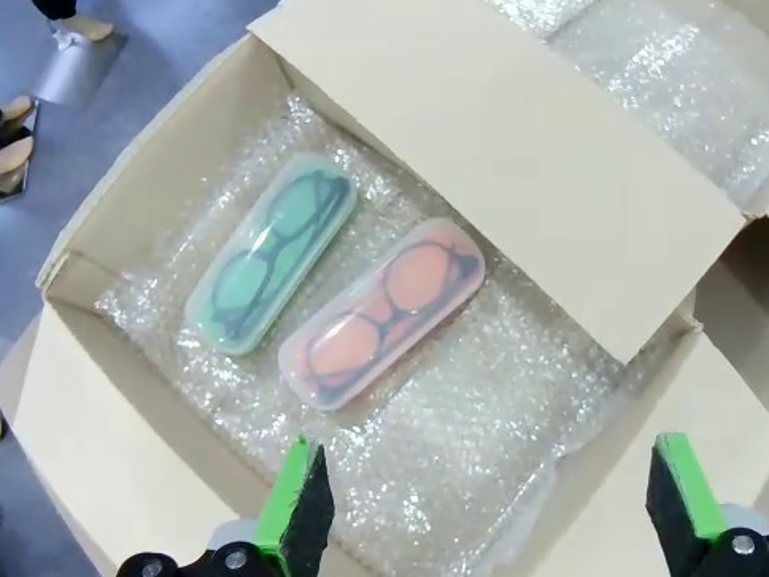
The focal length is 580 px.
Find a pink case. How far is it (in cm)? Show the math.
Location: (358, 336)
Edges: (294, 390), (471, 238)
Size in the image = √((471 − 294)² + (390 − 238)²) = 233 px
Physical size ≈ 17.4 cm
Depth = focal length × physical size / size in the image = 580 × 17.4 / 233 = 43.3 cm
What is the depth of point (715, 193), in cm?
33.6
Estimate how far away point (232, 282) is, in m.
0.410
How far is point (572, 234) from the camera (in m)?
0.344
